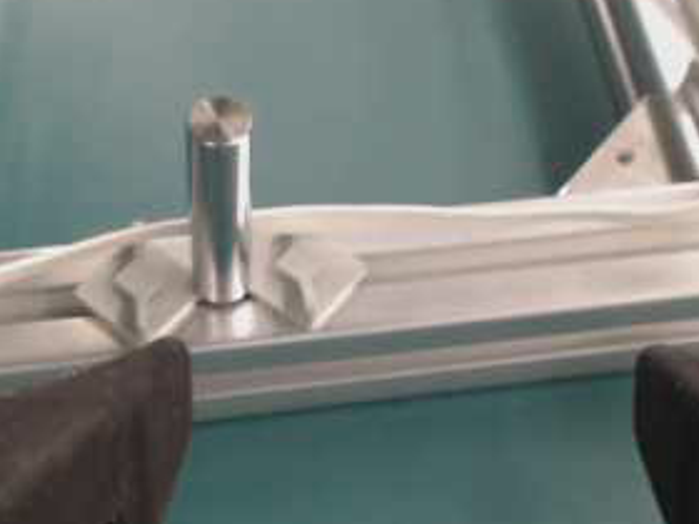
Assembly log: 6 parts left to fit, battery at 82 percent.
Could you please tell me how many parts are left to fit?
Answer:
There are 6 parts left to fit.
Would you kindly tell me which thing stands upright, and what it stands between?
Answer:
A metal cylinder, between two pale angular pieces
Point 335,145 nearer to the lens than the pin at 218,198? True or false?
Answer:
False
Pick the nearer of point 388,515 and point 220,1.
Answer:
Point 388,515
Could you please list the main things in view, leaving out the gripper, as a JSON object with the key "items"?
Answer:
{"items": ["shiny metal cylinder", "pale grooved rail", "two pale angular pieces", "white cord or tube", "pale triangular plate with a hole", "metal rods", "green surface"]}
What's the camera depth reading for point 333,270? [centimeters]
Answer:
Roughly 33.0 cm
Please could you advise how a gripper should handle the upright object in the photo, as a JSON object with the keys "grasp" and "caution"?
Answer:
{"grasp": "close the fingers gently around its sides, below the top", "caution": "its smooth surface may slip, and it may be fixed in place, so do not force it"}
